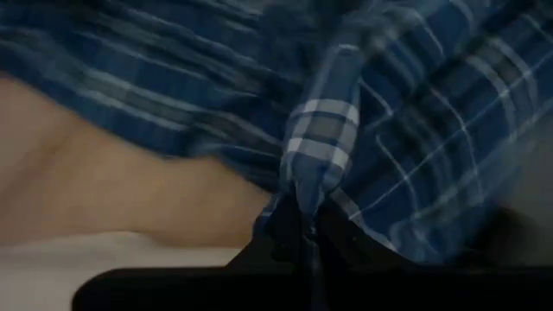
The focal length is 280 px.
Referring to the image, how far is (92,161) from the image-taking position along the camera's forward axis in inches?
9.35

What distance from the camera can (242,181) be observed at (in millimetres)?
255

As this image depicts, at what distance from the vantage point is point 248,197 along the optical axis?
0.835 ft

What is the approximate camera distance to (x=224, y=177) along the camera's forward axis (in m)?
0.253

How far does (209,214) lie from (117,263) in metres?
0.077

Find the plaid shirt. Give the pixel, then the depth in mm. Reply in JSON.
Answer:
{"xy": [313, 187], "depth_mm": 100}

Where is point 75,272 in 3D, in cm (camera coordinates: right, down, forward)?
(-14.0, 7.9, 19.0)

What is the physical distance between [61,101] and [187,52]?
117mm

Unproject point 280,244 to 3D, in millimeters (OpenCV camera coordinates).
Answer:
(0, 20, 65)

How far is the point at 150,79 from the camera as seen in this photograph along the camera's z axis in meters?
0.250

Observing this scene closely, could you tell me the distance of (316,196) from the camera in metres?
0.096

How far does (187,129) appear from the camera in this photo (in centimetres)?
24.7

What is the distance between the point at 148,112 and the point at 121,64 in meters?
0.052

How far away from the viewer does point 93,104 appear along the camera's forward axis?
0.798ft

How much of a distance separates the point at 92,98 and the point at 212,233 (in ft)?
0.522
